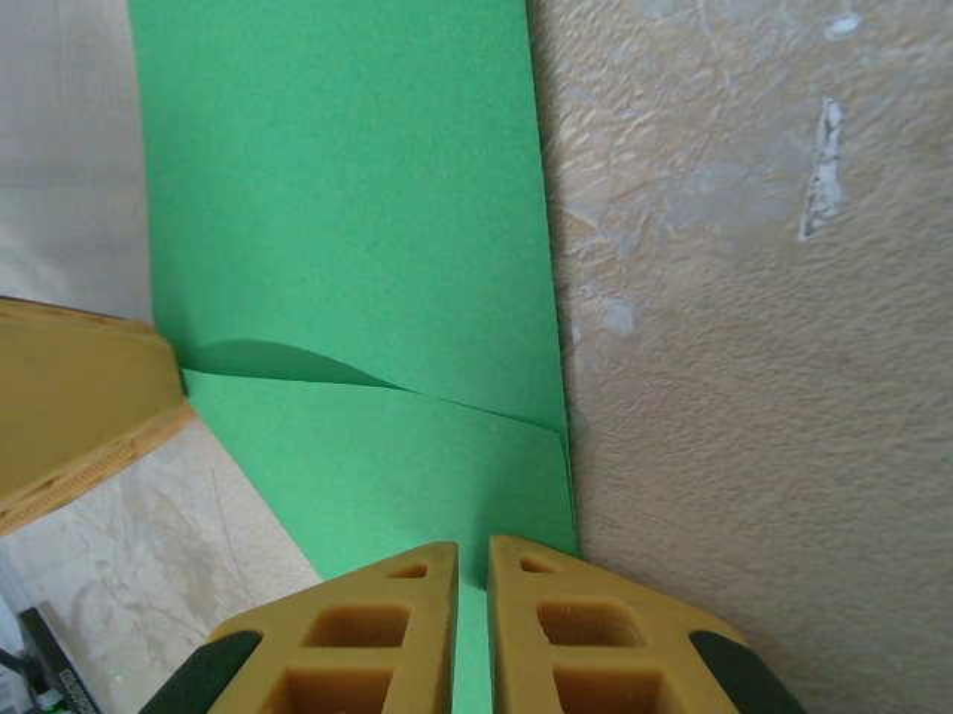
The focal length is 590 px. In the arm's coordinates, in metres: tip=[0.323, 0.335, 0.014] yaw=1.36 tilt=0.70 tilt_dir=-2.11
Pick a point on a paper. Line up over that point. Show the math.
Paper: at (343, 194)
Where the gripper would land: (481, 561)
Gap right in the picture: about -0.027 m
Gap up in the picture: about 0.058 m
Picture right, in the arm's axes = (cos(yaw), sin(yaw)) = (cos(1.36), sin(1.36)) = (0.209, 0.978)
Picture up, in the arm's axes = (-sin(yaw), cos(yaw)) = (-0.978, 0.209)
Move = gap right * picture right + gap up * picture up = -0.027 * (0.209, 0.978) + 0.058 * (-0.978, 0.209) = (-0.062, -0.014) m
New position = tip + move = (0.323, 0.335) + (-0.062, -0.014) = (0.261, 0.321) m
Distance to move = sqrt((-0.062)^2 + (-0.014)^2) = 0.064 m
Lined up already (within 0.02 m)? 0.064 >= 0.02, so no
